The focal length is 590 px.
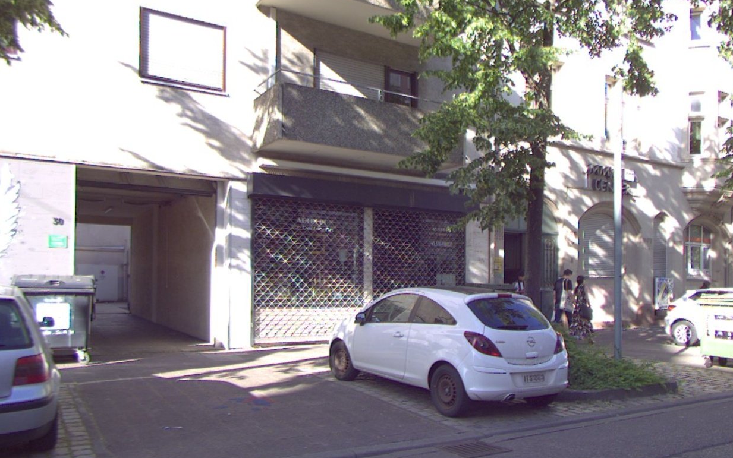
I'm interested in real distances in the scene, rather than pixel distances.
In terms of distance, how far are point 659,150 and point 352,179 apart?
12.5m

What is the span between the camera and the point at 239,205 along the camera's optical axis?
1231 centimetres

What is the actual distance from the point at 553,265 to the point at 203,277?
33.5 ft

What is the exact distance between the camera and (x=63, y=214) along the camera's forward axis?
10.5 meters

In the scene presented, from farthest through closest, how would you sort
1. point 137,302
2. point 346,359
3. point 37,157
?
point 137,302 > point 37,157 > point 346,359

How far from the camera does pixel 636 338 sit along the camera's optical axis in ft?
48.9

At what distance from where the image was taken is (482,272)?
15723mm

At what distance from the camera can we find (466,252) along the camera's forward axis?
15523 millimetres

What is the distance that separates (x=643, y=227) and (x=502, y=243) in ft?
15.4

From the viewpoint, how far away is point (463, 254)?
15.5 meters

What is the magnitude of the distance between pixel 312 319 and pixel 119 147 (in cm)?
525

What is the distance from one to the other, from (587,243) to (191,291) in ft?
40.1

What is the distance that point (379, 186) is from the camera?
13708 millimetres

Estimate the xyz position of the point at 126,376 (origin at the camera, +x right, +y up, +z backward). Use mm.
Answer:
(-3460, -2040, -8237)

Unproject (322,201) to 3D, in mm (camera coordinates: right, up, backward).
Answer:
(-995, 598, -13264)

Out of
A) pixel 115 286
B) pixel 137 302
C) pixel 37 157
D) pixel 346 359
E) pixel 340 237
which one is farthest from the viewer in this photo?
pixel 115 286

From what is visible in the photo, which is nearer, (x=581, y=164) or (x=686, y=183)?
(x=581, y=164)

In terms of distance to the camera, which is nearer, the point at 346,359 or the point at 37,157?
the point at 346,359

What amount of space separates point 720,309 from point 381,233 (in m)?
7.09

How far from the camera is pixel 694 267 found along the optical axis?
21.9 meters

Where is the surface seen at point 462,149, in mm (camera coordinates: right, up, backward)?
(2529, 2004, -15699)

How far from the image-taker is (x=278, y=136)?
1162cm

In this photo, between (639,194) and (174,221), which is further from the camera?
(639,194)
